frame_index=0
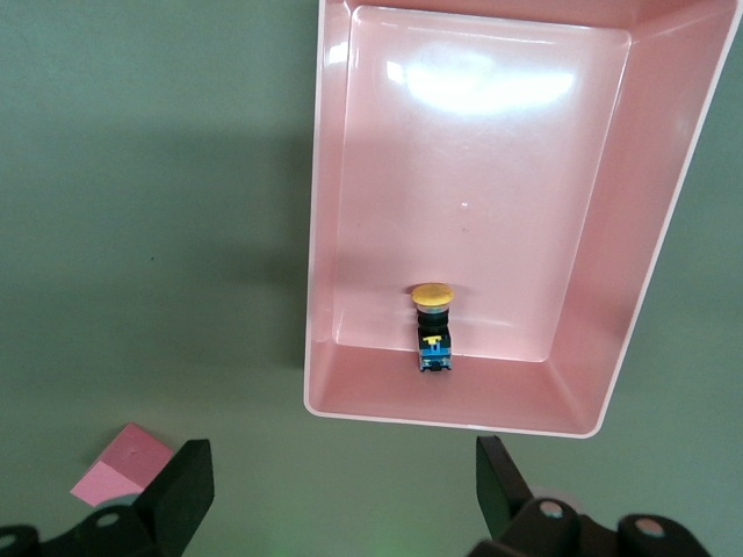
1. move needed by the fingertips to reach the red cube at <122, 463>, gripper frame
For the tool tip to get to the red cube at <122, 463>, move it 24.5 cm to the left, 16.2 cm down and 27.9 cm forward.
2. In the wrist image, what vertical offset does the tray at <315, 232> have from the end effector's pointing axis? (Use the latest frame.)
In the tool frame, the up-or-down offset from the tool line to the tray at <315, 232> is 7.5 cm up.
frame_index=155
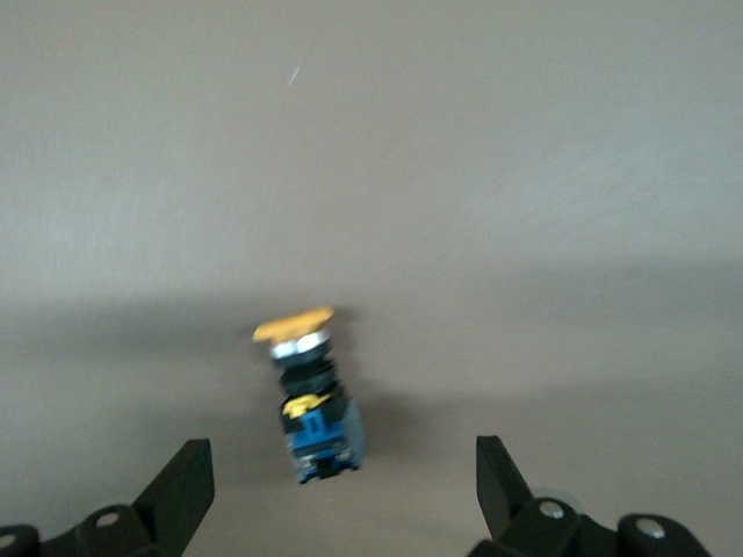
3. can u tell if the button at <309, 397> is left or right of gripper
Measured against the claw, the button at <309, 397> lies left.
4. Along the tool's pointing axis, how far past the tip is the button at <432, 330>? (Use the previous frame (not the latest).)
The button at <432, 330> lies ahead of the gripper tips, along the gripper axis, by 24.1 cm.
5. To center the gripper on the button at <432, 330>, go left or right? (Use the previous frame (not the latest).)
To center on the button at <432, 330>, the arm must translate right.
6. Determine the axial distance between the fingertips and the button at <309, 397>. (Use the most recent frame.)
Counting only the direction the gripper points, the button at <309, 397> is ahead of the jaw tips by 5.0 cm.
